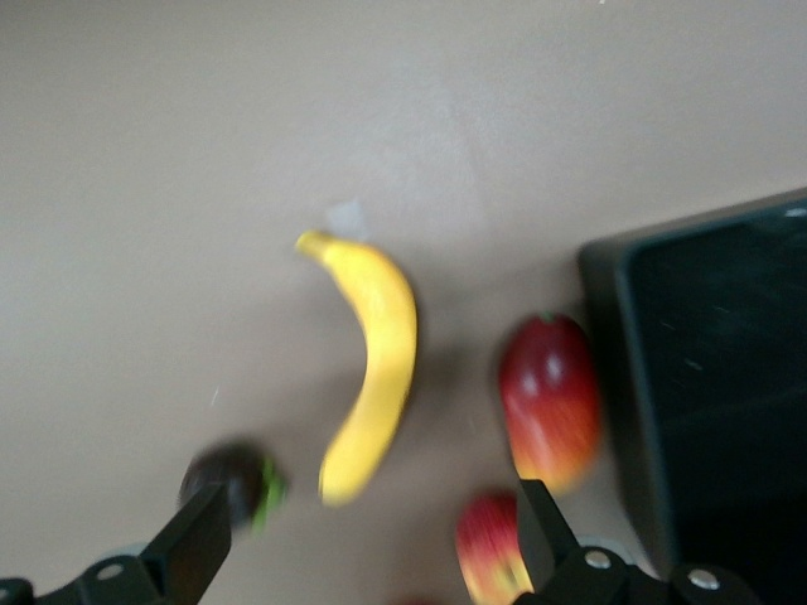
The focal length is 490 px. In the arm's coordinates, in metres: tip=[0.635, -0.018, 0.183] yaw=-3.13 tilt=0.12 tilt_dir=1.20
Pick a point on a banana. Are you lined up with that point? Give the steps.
Banana: pixel (372, 366)
Where the gripper would land: (402, 356)
Error right in the image ≈ -0.019 m
Error up in the image ≈ -0.008 m
Image right, in the arm's axes = (cos(yaw), sin(yaw)) = (cos(-3.13), sin(-3.13)) = (-1.000, -0.012)
Image up, in the arm's axes = (-sin(yaw), cos(yaw)) = (0.012, -1.000)
Move = error right × image right + error up × image up = -0.019 × (-1.000, -0.012) + (-0.008) × (0.012, -1.000) = (0.019, 0.008) m
Target = tip + move = (0.635, -0.018) + (0.019, 0.008) = (0.654, -0.010) m
Length of the move = √(0.019² + 0.008²) = 0.021 m
Lined up (within 0.02 m)? 0.021 ≥ 0.02, so no
